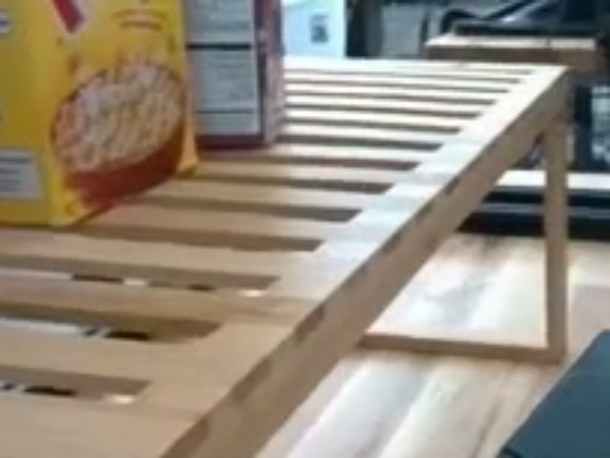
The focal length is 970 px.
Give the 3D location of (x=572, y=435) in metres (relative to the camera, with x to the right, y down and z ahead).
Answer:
(0.021, 0.016, 0.075)

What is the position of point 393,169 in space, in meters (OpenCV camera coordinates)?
(0.030, -0.020, 0.334)

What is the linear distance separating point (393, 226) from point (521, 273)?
432mm

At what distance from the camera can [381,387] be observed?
546 millimetres

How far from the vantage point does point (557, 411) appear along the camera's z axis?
8.0 cm

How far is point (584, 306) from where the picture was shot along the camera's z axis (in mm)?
614

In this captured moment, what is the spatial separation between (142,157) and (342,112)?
0.415ft

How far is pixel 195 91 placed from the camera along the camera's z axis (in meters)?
0.36

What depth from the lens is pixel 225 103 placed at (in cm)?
36.0

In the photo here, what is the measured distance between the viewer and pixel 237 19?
34.9 cm

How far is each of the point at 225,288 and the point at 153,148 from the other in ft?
0.30

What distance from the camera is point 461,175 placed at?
1.076 ft

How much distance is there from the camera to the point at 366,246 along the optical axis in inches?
10.20

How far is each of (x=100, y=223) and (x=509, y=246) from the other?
48.7 centimetres

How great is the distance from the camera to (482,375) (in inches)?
21.34

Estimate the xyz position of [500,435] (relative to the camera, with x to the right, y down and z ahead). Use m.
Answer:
(0.097, 0.104, 0.480)
